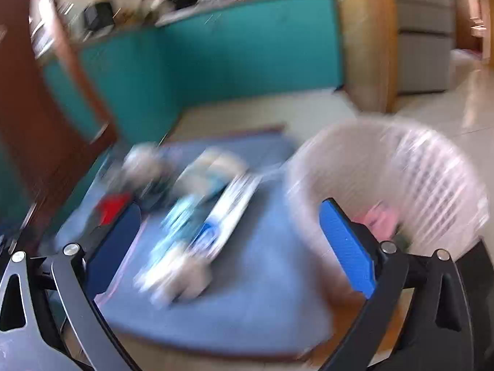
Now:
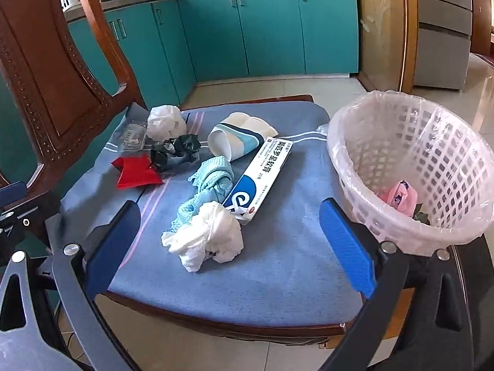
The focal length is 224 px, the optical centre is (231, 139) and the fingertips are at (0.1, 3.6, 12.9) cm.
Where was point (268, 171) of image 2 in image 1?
[234, 210]
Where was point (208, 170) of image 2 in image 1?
[178, 212]
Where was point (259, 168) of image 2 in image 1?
[225, 208]
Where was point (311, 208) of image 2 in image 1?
[276, 243]
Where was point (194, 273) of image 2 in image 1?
[166, 306]
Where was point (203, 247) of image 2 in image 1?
[171, 284]
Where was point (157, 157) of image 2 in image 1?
[136, 197]
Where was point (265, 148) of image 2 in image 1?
[231, 188]
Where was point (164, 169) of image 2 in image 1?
[142, 209]
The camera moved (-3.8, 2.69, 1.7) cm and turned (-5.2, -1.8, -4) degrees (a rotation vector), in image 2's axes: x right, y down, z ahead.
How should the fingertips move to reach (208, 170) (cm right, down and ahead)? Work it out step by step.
Same point in image 1: (178, 212)
Lens distortion: too large to triangulate
Depth ≈ 27.2 cm
Right of the camera = (x - centre x) * depth / focal length = (208 - 231) * 27.2 / 224 = -2.8 cm
Down from the camera = (y - centre y) * depth / focal length = (170 - 139) * 27.2 / 224 = 3.8 cm
Offset = (right, down, depth) - fingertips = (-2.8, 3.8, 27.2) - (0.1, 3.6, 12.9) = (-2.9, 0.2, 14.3) cm
Is that point where the fingertips would close? no
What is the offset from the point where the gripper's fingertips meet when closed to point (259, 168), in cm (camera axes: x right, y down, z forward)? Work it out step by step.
Same point in image 1: (225, 208)
Lens distortion: small
Without the rotation = (225, 208) rotated by (5.2, 1.8, 4) degrees = (228, 186)
Shift in x = 228 - 259 = -31 px
Pixels from centre = 228 - 231 = -3 px
Depth = (focal length * move right - pixels from centre * move ahead) / shift = (224 * (-3.8) - (-3) * 1.7) / (-31) = (-851.2 - (-5.1)) / (-31) = -846.1 / (-31) = 27.3 cm
Right of the camera ≈ 3.4 cm
Down from the camera ≈ 3.7 cm
Offset = (right, down, depth) - fingertips = (3.4, 3.7, 27.3) - (0.1, 3.6, 12.9) = (3.3, 0.1, 14.4) cm
Is that point where the fingertips would close? no
